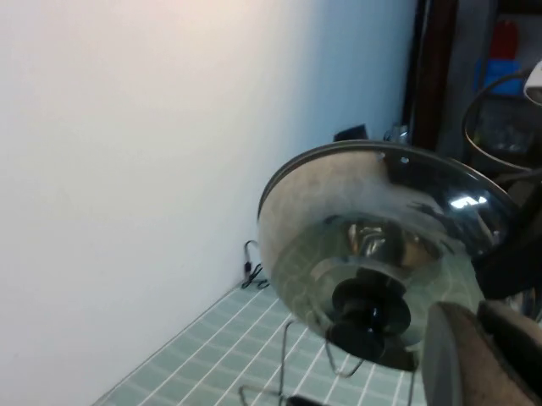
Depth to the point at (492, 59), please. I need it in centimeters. About 168.4 cm.
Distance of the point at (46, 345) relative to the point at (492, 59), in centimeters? About 161.2 cm.
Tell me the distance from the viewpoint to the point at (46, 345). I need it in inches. About 22.8 in.
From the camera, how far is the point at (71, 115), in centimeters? About 55.9 cm.
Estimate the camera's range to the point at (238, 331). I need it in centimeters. About 91.1 cm.
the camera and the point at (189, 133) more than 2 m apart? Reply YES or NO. NO.
